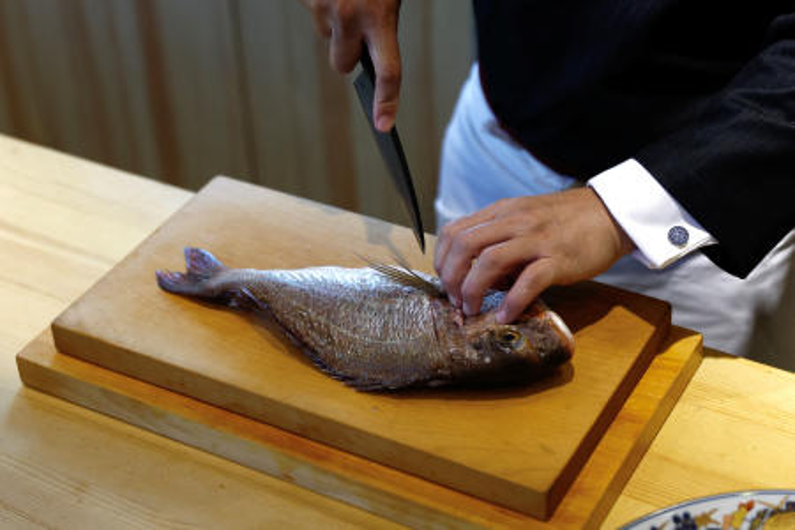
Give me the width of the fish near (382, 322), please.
0.3 ft
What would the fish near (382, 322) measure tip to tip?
1.1 ft
